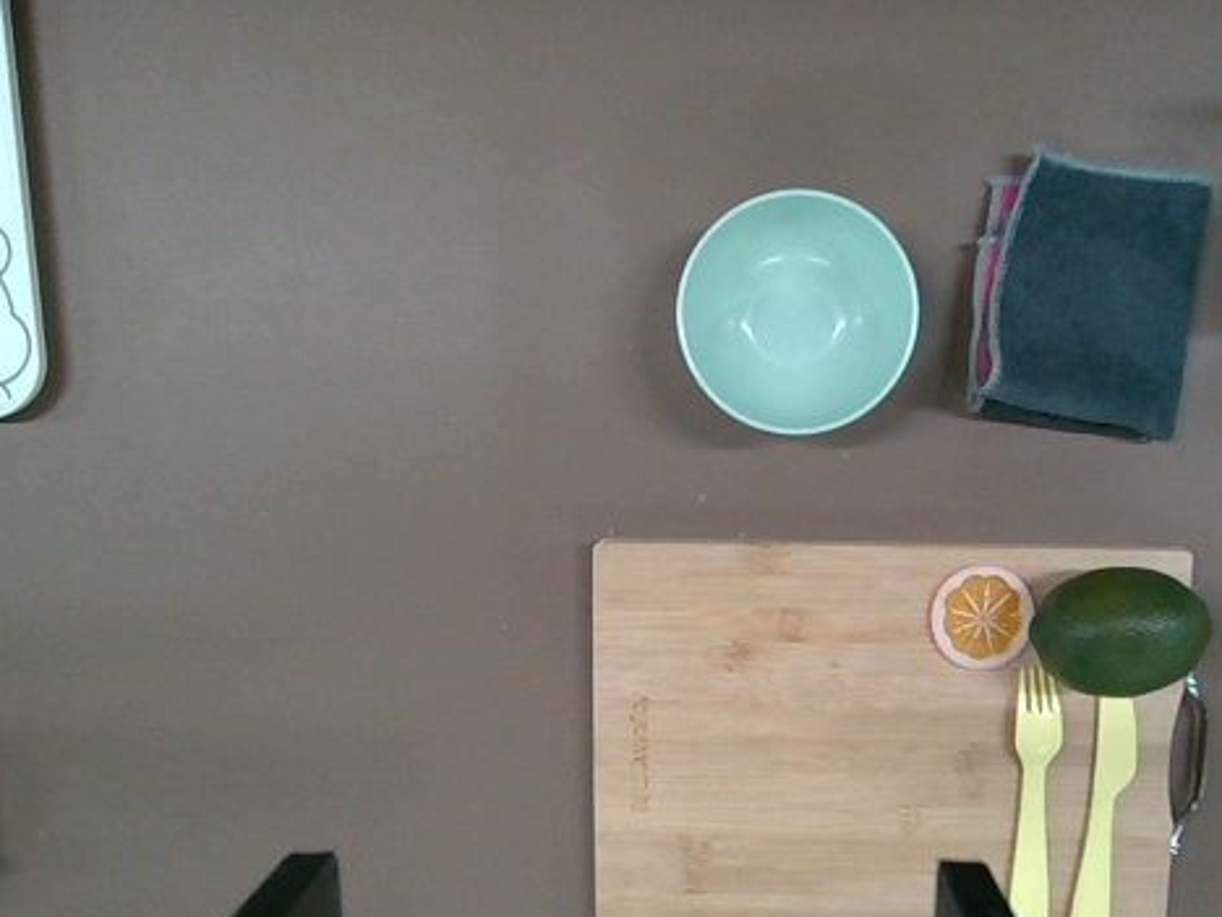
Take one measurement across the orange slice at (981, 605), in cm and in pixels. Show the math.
True span ≈ 5.5 cm
Edge pixels: (981, 568), (981, 667)
Span in the image = 667 - 568 = 99 px
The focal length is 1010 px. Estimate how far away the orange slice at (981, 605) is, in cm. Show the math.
Distance = focal length · true span / span in the image = 1010 · 5.5 / 99 = 56.1 cm
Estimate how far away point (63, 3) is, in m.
0.544
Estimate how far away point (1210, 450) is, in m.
0.554
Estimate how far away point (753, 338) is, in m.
0.540
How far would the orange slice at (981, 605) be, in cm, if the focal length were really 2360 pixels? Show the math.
Distance = focal length · true span / span in the image = 2360 · 5.5 / 99 = 131.1 cm
